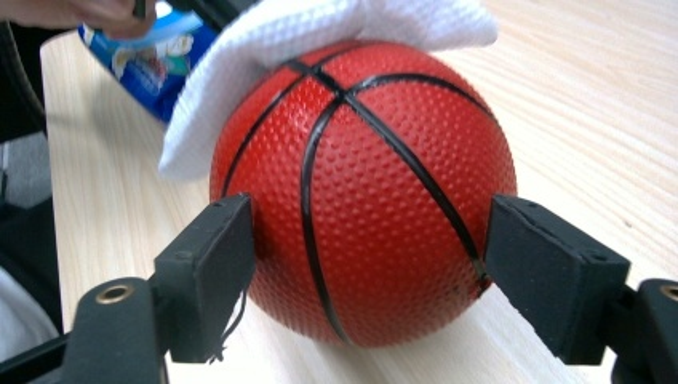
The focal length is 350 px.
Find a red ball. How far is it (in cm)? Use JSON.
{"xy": [363, 151], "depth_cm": 8.8}
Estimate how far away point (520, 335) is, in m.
0.168
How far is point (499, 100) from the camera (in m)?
0.276
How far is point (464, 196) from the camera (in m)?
0.093
